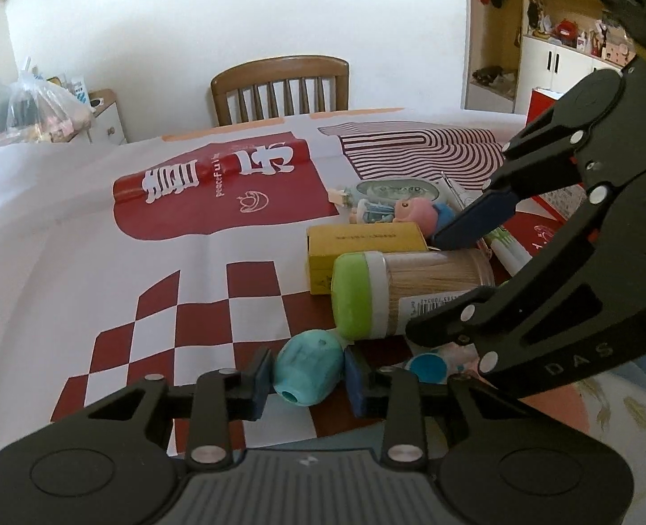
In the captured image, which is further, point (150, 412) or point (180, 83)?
point (180, 83)

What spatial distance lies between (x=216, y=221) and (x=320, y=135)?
21.2cm

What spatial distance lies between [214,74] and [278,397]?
3.476 feet

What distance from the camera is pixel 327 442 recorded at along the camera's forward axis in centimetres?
13.4

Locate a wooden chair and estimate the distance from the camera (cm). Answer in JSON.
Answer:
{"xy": [279, 68], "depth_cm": 92.5}

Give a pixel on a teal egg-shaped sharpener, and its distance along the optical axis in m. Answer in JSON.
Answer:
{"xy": [308, 373], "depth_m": 0.137}

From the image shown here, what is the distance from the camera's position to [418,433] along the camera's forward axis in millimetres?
65

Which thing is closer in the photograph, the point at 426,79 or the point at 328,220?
the point at 328,220

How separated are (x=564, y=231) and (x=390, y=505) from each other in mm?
90

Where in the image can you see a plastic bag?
[29,111]

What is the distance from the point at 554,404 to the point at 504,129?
1.499 ft

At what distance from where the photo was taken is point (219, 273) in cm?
21.4

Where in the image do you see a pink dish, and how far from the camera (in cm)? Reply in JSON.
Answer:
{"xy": [553, 398], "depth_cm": 14.0}

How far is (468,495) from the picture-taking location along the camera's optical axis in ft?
0.144

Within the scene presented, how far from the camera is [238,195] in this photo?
0.291m

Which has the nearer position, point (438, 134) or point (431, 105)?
point (438, 134)

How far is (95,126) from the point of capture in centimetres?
66.6

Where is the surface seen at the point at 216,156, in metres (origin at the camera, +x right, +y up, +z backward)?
(-0.113, 0.115, -0.335)

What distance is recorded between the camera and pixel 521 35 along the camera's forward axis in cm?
172.6

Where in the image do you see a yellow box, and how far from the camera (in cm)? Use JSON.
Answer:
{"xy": [367, 236], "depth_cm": 19.6}

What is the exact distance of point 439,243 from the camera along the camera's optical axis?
0.565 ft

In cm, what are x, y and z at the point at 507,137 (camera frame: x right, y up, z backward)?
(25.8, 17.5, -39.4)
